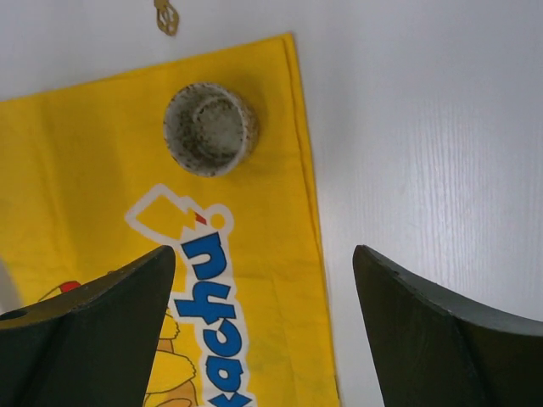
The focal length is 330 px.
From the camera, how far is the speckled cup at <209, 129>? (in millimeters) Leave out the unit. 290
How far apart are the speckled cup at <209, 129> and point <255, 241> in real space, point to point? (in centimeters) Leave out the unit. 11
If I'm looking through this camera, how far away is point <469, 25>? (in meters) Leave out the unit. 0.23
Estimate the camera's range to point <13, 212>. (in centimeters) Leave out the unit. 39
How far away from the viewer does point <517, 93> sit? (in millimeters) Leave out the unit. 229
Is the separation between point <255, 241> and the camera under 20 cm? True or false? false
